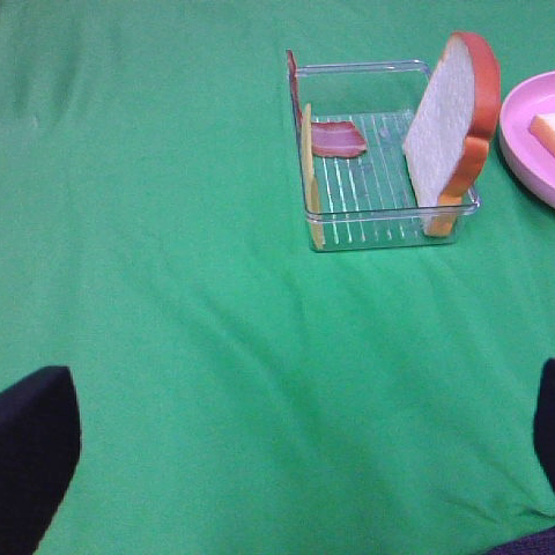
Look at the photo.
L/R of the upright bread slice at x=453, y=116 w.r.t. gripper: Right.
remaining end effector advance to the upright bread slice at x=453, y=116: 0.323 m.
